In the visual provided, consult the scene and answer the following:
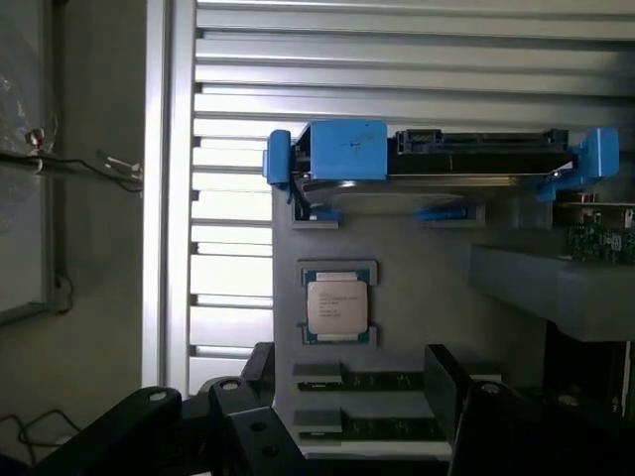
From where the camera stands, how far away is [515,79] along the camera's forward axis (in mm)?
286

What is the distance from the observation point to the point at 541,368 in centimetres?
28.5

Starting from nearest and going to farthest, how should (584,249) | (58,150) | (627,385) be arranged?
(627,385) < (584,249) < (58,150)

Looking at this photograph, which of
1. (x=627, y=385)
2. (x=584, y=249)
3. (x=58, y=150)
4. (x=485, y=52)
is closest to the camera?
(x=627, y=385)

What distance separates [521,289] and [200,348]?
229mm

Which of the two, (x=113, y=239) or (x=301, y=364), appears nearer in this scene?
(x=301, y=364)

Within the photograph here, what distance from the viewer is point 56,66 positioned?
108.5 cm

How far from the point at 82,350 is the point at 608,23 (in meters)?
1.342

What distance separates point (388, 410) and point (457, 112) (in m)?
0.227

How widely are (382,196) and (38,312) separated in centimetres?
116.0

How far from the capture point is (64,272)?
113.5 centimetres

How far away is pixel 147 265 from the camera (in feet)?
0.974

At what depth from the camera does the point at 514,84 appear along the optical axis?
0.286m

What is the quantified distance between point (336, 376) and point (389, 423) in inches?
2.39

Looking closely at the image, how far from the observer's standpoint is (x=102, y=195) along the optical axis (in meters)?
1.119

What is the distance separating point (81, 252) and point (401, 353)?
3.694 ft

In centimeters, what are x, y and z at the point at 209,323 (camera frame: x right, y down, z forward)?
(-8.2, 6.2, 30.0)

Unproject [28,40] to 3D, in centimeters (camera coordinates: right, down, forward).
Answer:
(-74.7, -52.5, 100.2)

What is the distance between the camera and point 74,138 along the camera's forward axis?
3.600 feet

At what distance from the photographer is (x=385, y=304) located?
0.946 feet

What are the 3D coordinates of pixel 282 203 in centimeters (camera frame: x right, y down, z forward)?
(-2.5, -2.8, 28.6)

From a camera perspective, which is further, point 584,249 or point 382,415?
point 382,415

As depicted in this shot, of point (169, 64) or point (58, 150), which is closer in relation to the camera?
point (169, 64)
